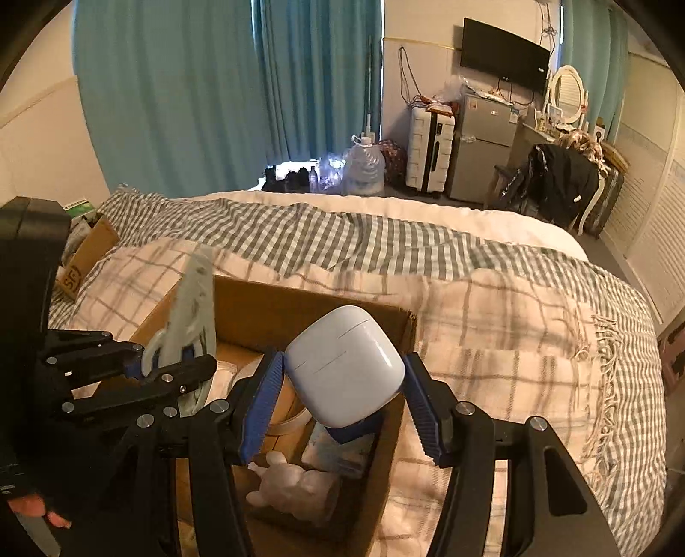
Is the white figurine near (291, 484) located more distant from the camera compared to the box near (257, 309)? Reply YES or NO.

NO.

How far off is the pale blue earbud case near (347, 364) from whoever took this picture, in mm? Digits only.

108

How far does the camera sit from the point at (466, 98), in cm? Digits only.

120.3

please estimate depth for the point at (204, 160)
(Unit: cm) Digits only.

119.4

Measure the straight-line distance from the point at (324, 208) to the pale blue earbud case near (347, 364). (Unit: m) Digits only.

0.504

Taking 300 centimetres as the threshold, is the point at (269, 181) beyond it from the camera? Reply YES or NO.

NO.

